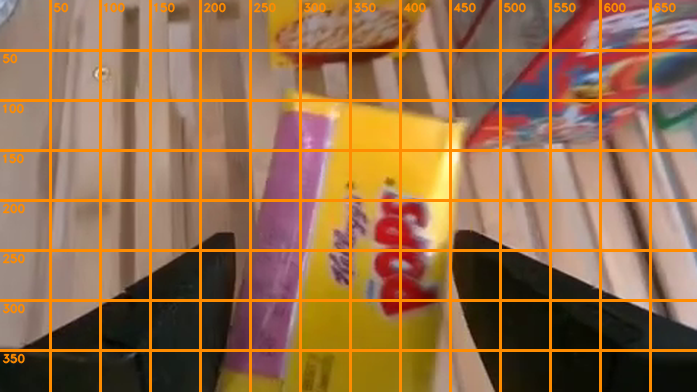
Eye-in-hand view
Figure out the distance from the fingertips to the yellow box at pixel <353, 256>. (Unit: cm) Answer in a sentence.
It measures 1.0 cm.
